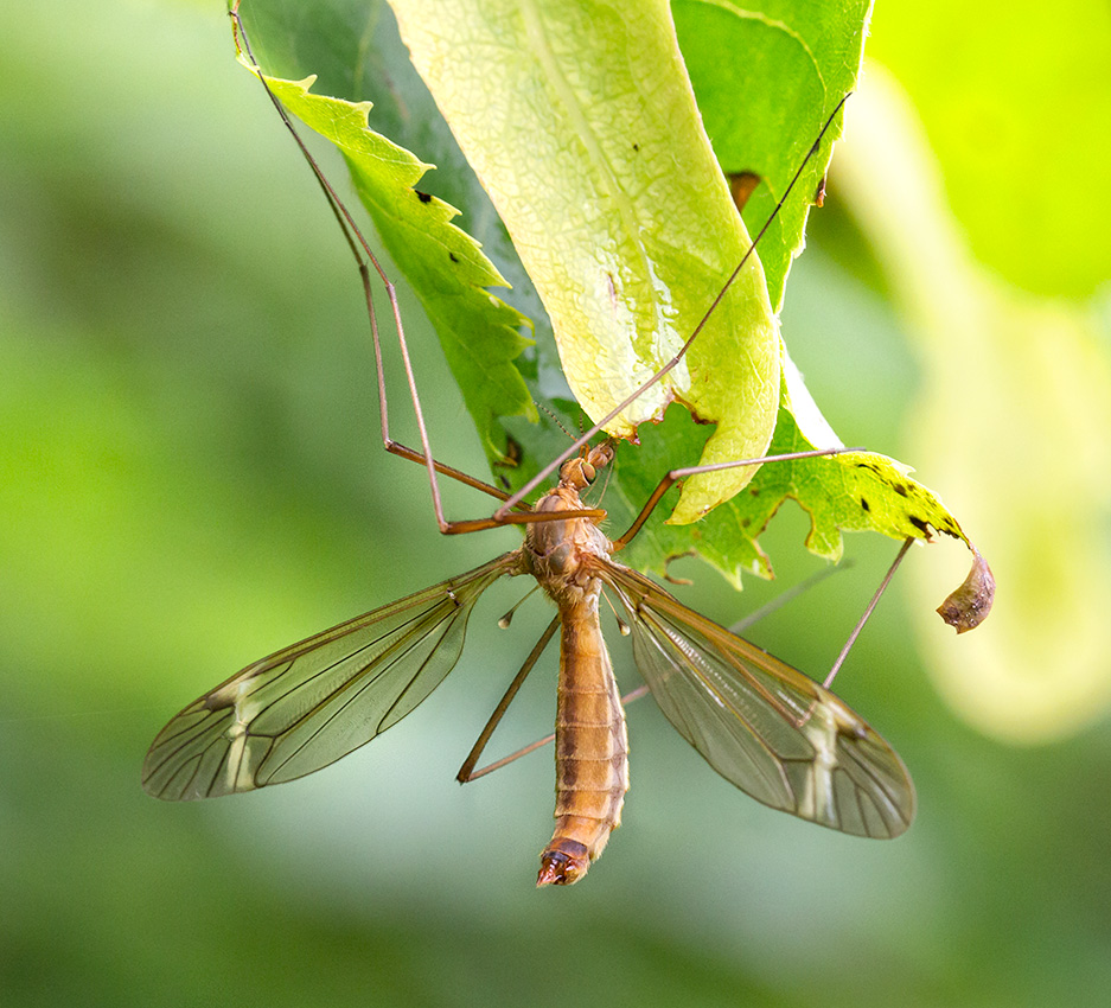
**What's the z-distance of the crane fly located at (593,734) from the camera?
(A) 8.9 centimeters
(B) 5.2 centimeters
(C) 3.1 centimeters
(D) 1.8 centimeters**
(A)

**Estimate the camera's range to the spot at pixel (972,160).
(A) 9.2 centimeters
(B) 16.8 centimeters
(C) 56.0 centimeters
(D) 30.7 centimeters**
(A)

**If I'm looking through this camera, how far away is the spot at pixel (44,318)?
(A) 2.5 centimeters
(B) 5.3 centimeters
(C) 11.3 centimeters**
(C)

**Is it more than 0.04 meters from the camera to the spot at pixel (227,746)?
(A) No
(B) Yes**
(B)

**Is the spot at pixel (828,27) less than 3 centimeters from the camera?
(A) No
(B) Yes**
(A)

